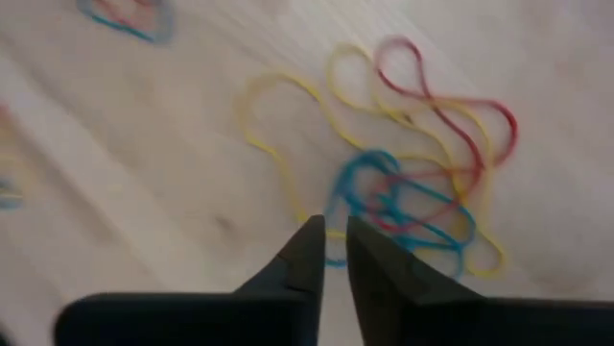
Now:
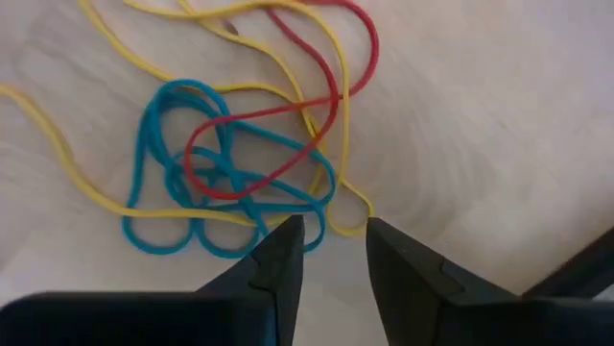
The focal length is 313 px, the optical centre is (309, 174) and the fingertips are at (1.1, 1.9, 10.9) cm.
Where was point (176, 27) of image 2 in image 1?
[372, 117]
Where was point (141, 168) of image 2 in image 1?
[334, 203]
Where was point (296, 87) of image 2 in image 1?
[450, 159]
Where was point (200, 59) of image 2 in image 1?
[386, 137]
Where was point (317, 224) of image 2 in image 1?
[456, 262]
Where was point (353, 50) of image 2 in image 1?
[496, 135]
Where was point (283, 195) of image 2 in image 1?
[431, 235]
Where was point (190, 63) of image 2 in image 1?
[378, 139]
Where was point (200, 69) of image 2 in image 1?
[384, 143]
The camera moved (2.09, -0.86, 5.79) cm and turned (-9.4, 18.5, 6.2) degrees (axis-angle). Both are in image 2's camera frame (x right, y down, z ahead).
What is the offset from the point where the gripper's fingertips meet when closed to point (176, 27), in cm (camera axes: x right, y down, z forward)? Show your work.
Same point in image 1: (372, 117)
Lens distortion: small
Corrected for the turn = (372, 117) rotated by (9.4, -18.5, -6.2) degrees = (261, 61)
Parallax in x = 261 - 176 = 85 px
Pixels from centre = 261 - 309 = -48 px
Depth = (focal length * move right - pixels from centre * move ahead) / parallax = (313 * 2.09 - (-48) * 5.79) / 85 = (654.17 - (-277.92)) / 85 = 932.09 / 85 = 11.0 cm
Right of the camera = (x - centre x) * depth / focal length = (176 - 309) * 11.0 / 313 = -4.7 cm
Down from the camera = (y - centre y) * depth / focal length = (27 - 174) * 11.0 / 313 = -5.2 cm
Offset = (right, down, depth) - fingertips = (-4.7, -5.2, 11.0) - (1.1, 1.9, 10.9) = (-5.8, -7.1, 0.1) cm
Between the fingers? no
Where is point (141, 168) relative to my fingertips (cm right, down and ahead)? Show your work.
Same point in image 1: (334, 203)
Lens distortion: small
Corrected for the turn = (334, 203) rotated by (9.4, -18.5, -6.2) degrees = (232, 154)
Parallax in x = 232 - 141 = 91 px
Pixels from centre = 232 - 309 = -77 px
Depth = (focal length * move right - pixels from centre * move ahead) / parallax = (313 * 2.09 - (-77) * 5.79) / 91 = (654.17 - (-445.83)) / 91 = 1100 / 91 = 12.1 cm
Right of the camera = (x - centre x) * depth / focal length = (141 - 309) * 12.1 / 313 = -6.5 cm
Down from the camera = (y - centre y) * depth / focal length = (168 - 174) * 12.1 / 313 = -0.2 cm
Offset = (right, down, depth) - fingertips = (-6.5, -0.2, 12.1) - (1.1, 1.9, 10.9) = (-7.6, -2.1, 1.2) cm
Between the fingers? no
